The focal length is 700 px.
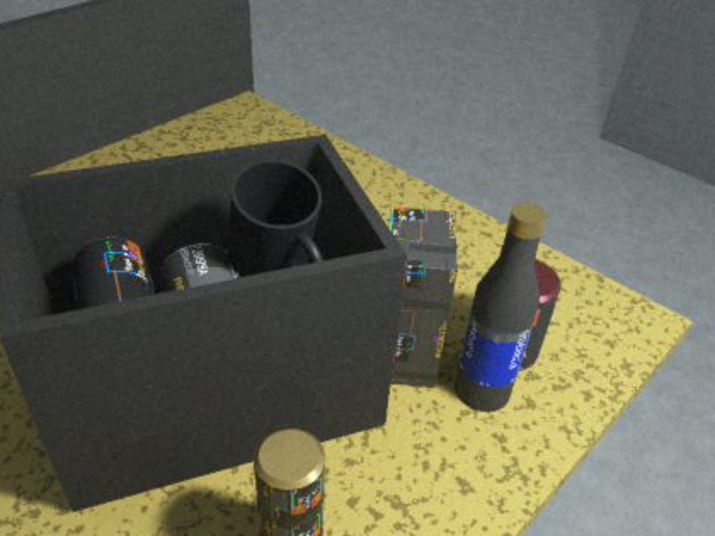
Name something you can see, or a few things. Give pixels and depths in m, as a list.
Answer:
- can (290, 499): 0.498 m
- mug (278, 205): 0.648 m

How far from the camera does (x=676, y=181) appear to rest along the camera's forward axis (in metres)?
2.685

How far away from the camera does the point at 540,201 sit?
2529 millimetres

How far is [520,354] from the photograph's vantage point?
67.2 cm

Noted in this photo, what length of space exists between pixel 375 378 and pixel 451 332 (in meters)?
0.188

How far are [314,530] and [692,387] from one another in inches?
64.35

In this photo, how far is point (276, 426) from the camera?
63.5 cm

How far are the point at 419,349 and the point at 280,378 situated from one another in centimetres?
16.8

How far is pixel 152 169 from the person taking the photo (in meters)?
0.640

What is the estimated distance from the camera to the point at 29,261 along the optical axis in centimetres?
59.9

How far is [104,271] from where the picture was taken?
59.2cm

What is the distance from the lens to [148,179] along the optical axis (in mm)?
645

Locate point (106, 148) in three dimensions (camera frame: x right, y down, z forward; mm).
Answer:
(-383, -181, 1073)

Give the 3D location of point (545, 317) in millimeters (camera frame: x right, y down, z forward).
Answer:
(193, 51, 714)

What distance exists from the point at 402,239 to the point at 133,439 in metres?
0.299

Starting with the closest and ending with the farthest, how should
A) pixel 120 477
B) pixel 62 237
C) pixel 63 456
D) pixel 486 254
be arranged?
pixel 63 456 < pixel 120 477 < pixel 62 237 < pixel 486 254

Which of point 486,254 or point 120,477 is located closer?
point 120,477

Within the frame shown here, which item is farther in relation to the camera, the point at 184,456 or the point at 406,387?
the point at 406,387
